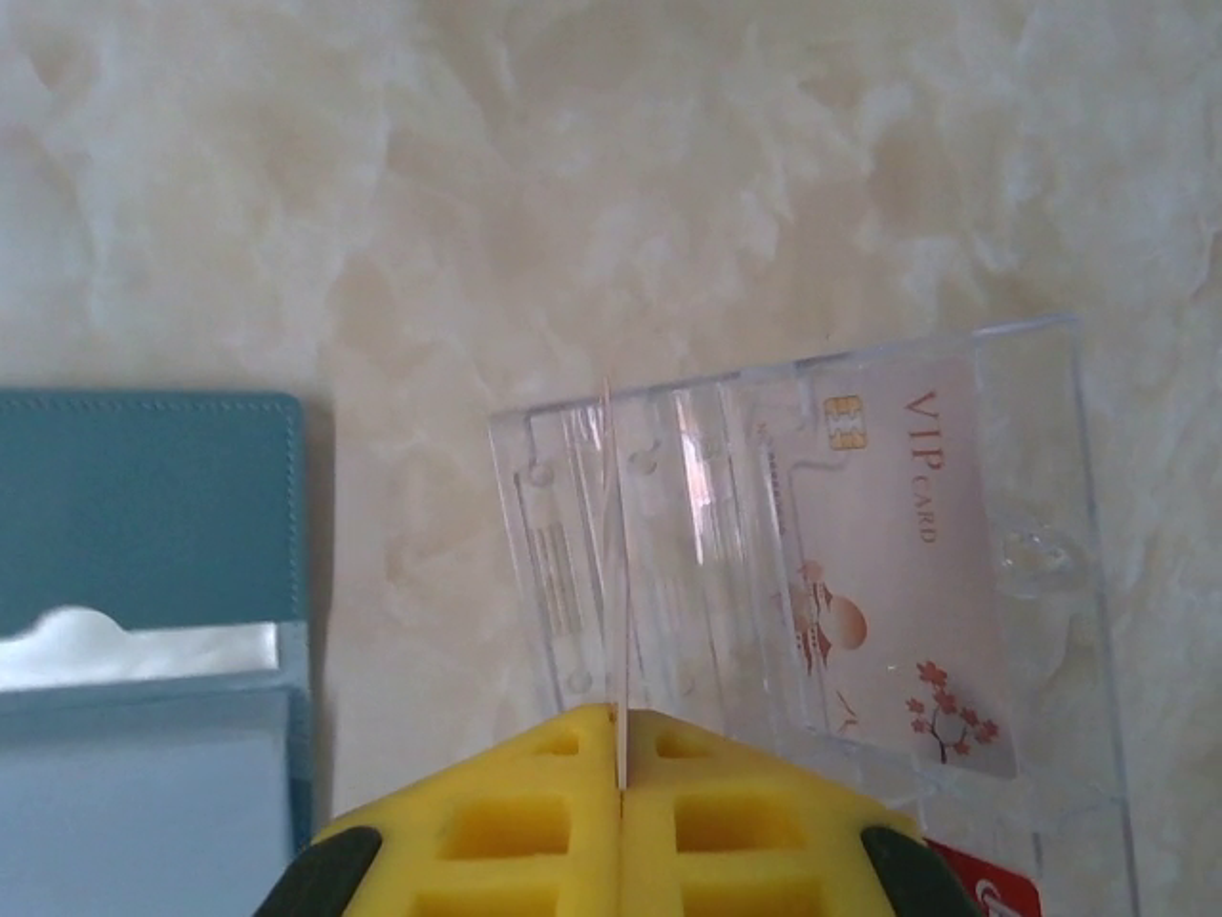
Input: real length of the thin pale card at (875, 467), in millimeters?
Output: 83 millimetres
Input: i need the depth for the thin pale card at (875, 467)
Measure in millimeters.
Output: 155 millimetres
